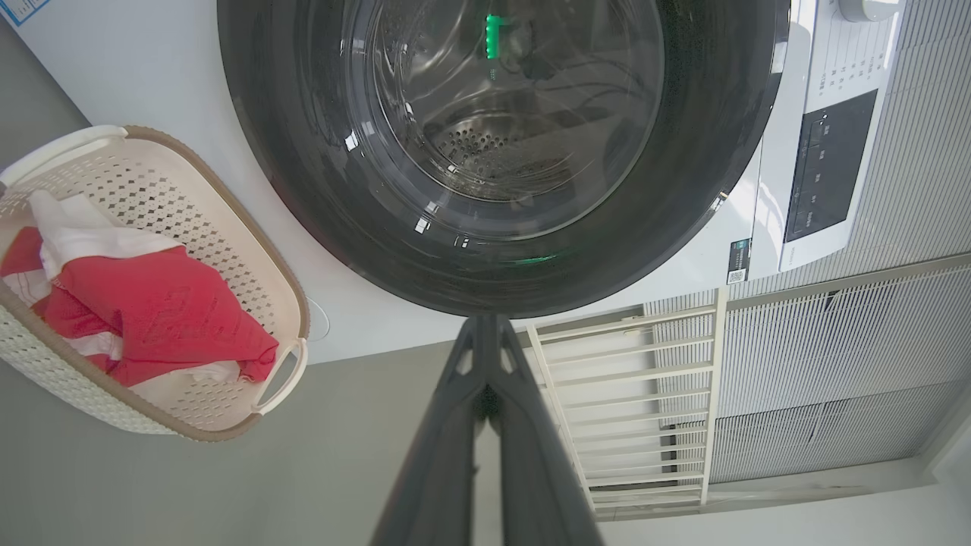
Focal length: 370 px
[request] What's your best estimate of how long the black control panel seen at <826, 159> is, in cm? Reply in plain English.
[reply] The real-world length of the black control panel seen at <826, 159> comes to approximately 15.3 cm.
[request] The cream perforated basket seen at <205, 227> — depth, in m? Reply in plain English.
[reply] The estimated depth of the cream perforated basket seen at <205, 227> from the camera is 0.452 m.
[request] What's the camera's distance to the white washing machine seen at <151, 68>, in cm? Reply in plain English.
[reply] The depth of the white washing machine seen at <151, 68> is 36.6 cm.
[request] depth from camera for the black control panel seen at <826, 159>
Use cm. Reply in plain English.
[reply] The black control panel seen at <826, 159> appears at a camera distance of 39.2 cm.
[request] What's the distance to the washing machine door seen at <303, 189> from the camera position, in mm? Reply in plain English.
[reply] The camera is separated from the washing machine door seen at <303, 189> by 396 mm.
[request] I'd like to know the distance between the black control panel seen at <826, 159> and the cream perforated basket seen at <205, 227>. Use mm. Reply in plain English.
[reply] The black control panel seen at <826, 159> and the cream perforated basket seen at <205, 227> are 730 mm apart.
